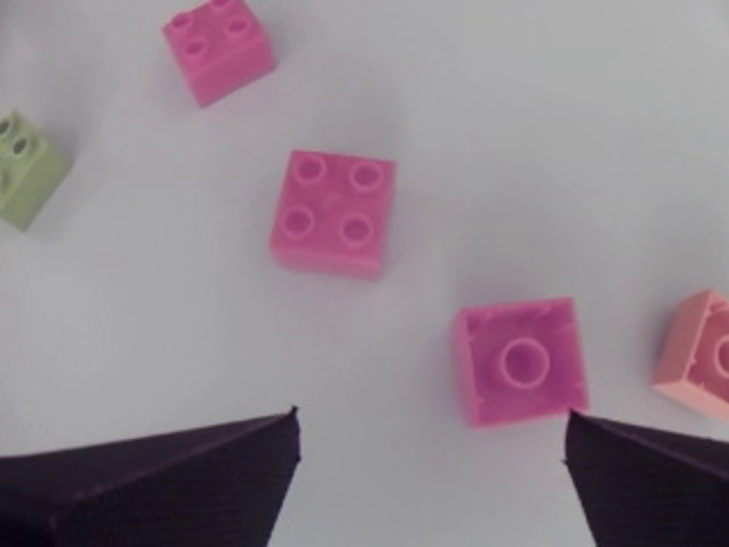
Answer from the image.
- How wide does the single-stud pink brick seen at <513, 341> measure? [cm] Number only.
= 3.5
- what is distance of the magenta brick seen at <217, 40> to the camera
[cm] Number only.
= 15.1
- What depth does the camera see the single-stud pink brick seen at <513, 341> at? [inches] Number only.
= 5.5
